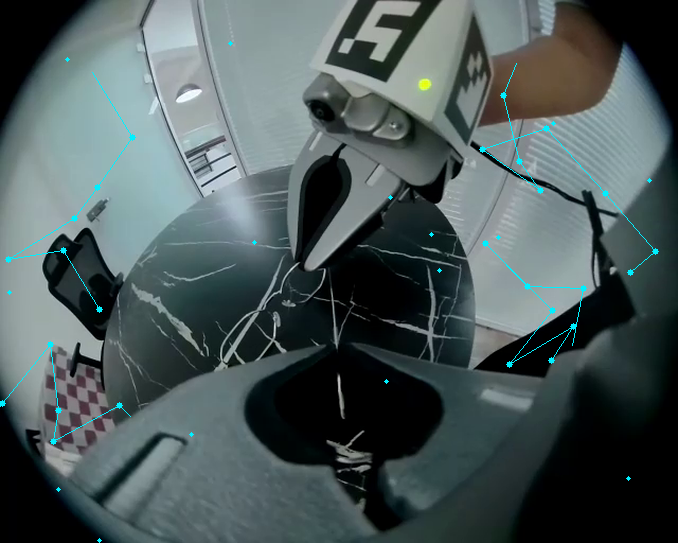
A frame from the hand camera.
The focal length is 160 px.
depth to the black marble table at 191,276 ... 21 cm.
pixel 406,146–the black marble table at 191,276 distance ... 32 cm.
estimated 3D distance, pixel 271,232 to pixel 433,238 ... 24 cm.
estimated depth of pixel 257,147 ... 59 cm.
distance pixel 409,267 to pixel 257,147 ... 82 cm.
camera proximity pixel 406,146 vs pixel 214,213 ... Pixel 406,146.
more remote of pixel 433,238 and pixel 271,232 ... Pixel 271,232.
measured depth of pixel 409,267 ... 17 cm.
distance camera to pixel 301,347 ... 13 cm.
